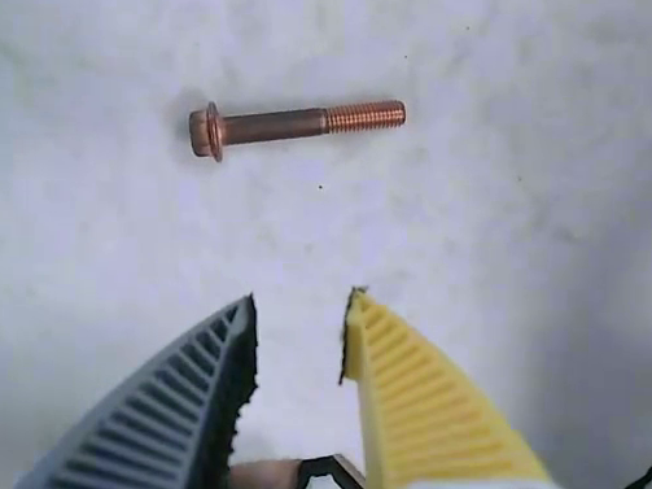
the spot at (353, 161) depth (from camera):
23 centimeters
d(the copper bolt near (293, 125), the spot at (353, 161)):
3 centimeters
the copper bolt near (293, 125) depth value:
21 centimeters
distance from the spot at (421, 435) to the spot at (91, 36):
19 centimeters
